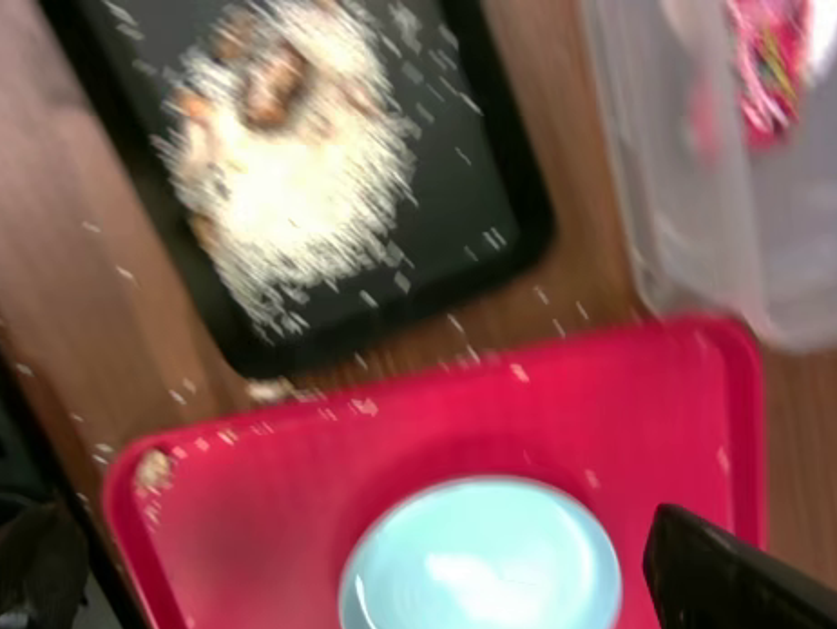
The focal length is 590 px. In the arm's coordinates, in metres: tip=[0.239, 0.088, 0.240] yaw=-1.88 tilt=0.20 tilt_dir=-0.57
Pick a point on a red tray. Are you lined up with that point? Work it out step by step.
Red tray: pixel (615, 414)
Where the gripper would land: (340, 273)
Gap right in the image ≈ 0.172 m
Gap up in the image ≈ -0.089 m
Image right, in the arm's axes = (cos(yaw), sin(yaw)) = (cos(-1.88), sin(-1.88)) = (-0.304, -0.953)
Image up, in the arm's axes = (-sin(yaw), cos(yaw)) = (0.953, -0.304)
Move = gap right × image right + gap up × image up = 0.172 × (-0.304, -0.953) + (-0.089) × (0.953, -0.304) = (-0.137, -0.137) m
Goal = tip + move = (0.239, 0.088) + (-0.137, -0.137) = (0.102, -0.049) m
Distance to move = √((-0.137)² + (-0.137)²) = 0.194 m
Lined up (within 0.02 m)? 0.194 ≥ 0.02, so no
